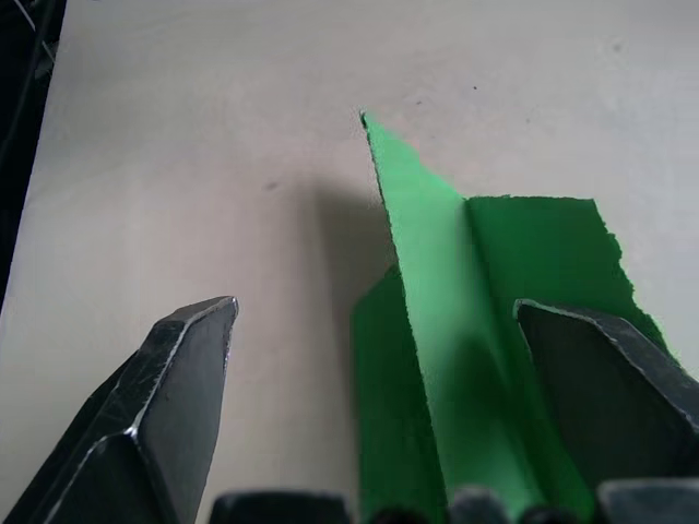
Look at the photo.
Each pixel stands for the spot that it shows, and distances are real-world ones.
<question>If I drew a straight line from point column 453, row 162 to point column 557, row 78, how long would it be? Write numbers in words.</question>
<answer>eight centimetres</answer>
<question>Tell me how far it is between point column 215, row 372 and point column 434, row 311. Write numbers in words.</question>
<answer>five centimetres</answer>
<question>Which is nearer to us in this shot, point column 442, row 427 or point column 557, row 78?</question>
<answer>point column 442, row 427</answer>
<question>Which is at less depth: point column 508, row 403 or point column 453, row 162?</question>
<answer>point column 508, row 403</answer>
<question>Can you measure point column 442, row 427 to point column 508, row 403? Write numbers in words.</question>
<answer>two centimetres</answer>
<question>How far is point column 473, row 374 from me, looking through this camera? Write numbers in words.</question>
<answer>ten centimetres</answer>
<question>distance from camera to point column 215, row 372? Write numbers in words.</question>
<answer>nine centimetres</answer>
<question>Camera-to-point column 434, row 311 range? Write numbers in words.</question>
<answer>ten centimetres</answer>
